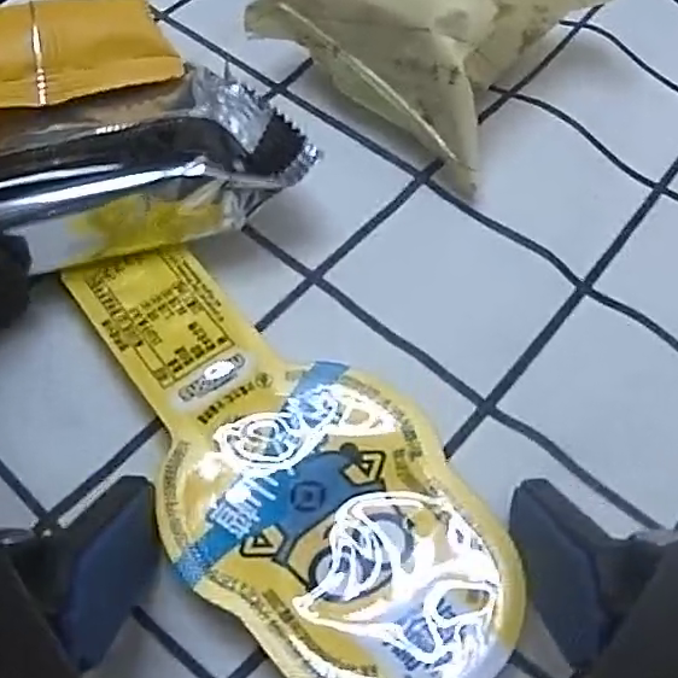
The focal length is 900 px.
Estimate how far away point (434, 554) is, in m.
0.142
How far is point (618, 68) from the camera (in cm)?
23.6
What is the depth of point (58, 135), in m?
0.184
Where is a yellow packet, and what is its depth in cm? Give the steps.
Location: (313, 509)
Edges: (182, 577), (371, 377)
Size in the image = sqrt((371 - 182)^2 + (577 - 377)^2) = 275 px
Actual size: about 4.9 cm
Distance = focal length * actual size / size in the image = 900 * 4.9 / 275 = 16.0 cm
